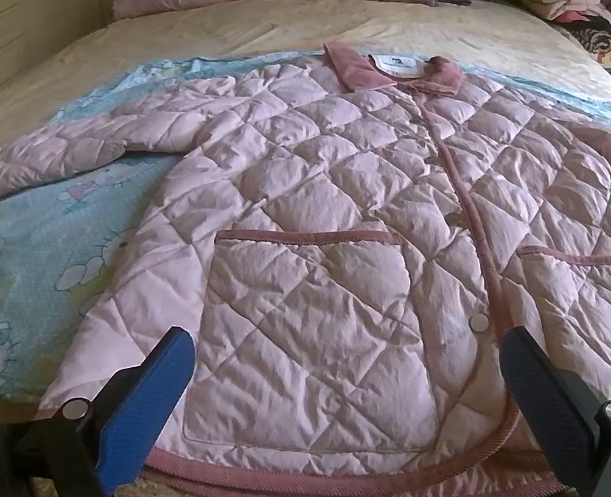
Of the surface at (588, 270) and the surface at (137, 203), the one with the larger depth is the surface at (137, 203).
Along the camera's viewing axis, the surface at (474, 391) is two hundred seven millimetres out.
Out of the surface at (416, 69) and the surface at (247, 282), closest to the camera is the surface at (247, 282).
Looking through the camera, the surface at (335, 460) is about one hundred eighty-eight millimetres away.
Measured point to point, the surface at (416, 69) and the surface at (169, 433) are six hundred twenty-four millimetres apart.
